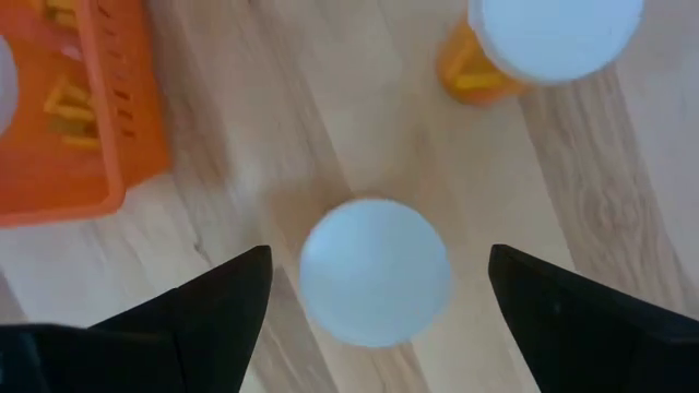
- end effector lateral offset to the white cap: Left by 0.3 cm
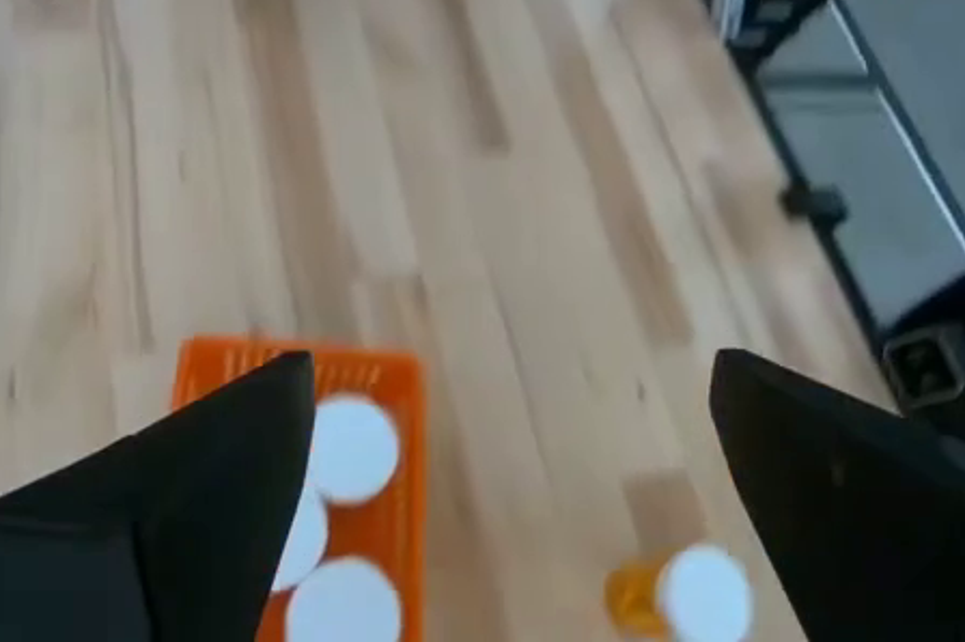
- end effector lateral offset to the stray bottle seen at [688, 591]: Right by 9.6 cm
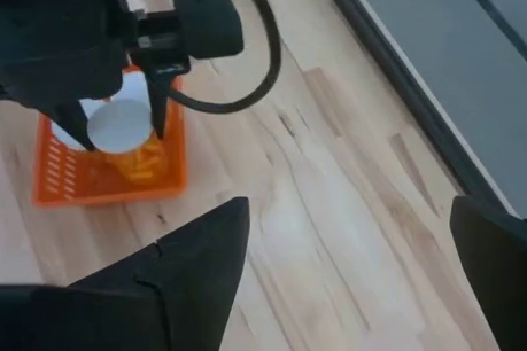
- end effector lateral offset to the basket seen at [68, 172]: Left by 22.6 cm
